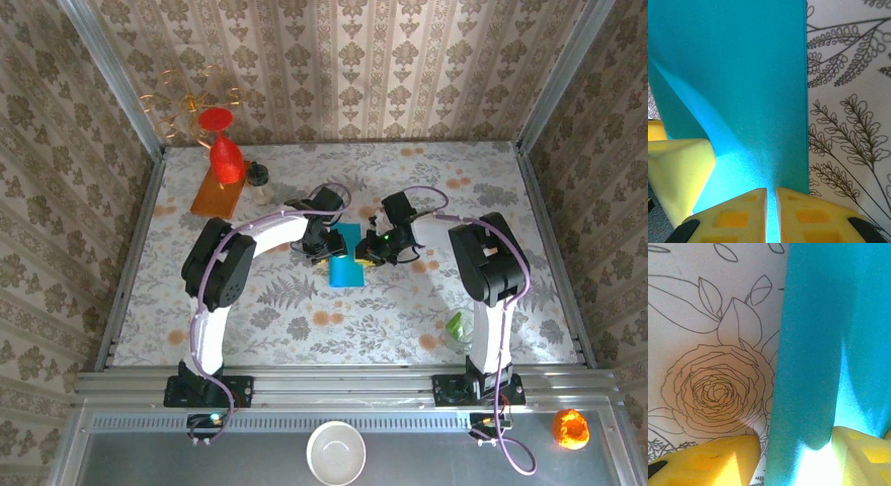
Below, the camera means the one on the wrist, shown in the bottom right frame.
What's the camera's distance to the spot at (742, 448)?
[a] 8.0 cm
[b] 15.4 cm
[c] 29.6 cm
a
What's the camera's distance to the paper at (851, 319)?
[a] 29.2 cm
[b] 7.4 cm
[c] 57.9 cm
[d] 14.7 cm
b
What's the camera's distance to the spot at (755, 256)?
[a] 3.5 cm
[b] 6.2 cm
b
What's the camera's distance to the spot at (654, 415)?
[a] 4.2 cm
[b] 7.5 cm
b
